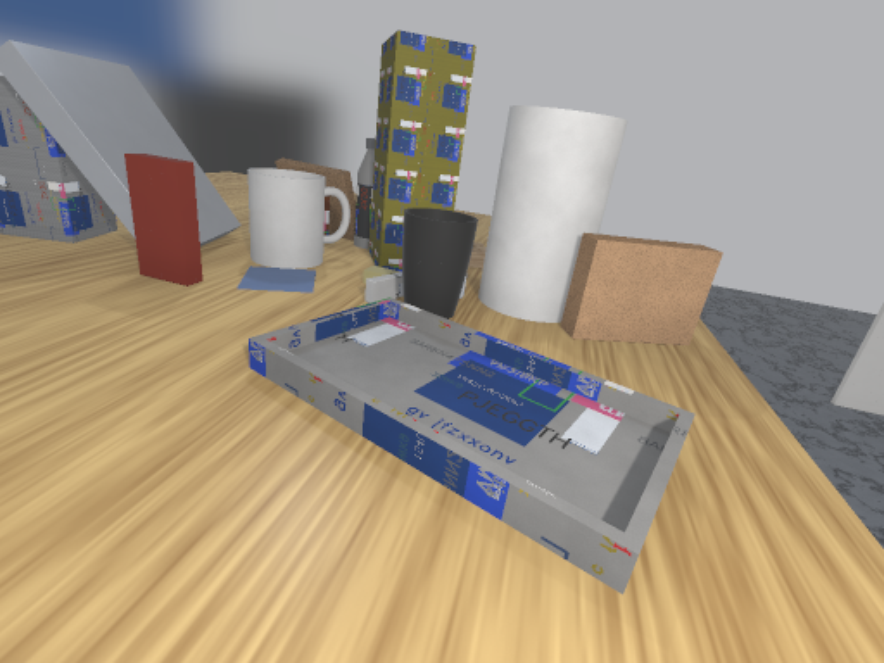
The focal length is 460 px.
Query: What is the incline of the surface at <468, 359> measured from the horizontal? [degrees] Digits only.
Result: 1
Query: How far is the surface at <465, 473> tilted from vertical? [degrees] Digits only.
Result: 0
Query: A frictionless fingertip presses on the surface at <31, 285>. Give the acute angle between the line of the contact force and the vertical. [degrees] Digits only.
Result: 0
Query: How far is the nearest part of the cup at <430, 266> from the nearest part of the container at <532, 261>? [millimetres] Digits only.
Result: 36
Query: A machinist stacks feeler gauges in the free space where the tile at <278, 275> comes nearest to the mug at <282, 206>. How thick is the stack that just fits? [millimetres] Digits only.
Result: 6
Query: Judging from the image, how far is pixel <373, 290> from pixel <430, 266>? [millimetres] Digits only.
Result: 72
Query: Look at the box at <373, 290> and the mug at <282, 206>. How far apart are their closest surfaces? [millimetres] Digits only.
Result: 120
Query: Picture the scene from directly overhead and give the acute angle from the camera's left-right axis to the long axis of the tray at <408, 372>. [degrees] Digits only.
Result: 36
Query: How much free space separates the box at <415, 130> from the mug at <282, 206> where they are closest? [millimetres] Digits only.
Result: 31
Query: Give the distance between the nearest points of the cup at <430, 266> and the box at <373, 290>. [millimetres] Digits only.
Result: 14
